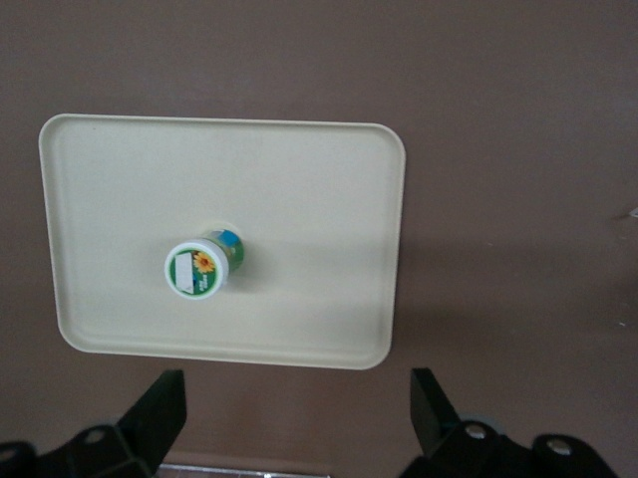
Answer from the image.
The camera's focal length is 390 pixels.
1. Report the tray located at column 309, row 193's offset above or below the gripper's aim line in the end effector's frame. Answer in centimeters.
6.9 centimeters up
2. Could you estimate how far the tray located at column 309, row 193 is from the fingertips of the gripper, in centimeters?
27.1 centimeters
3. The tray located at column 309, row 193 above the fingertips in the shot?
yes
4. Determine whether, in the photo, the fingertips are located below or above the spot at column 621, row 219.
below
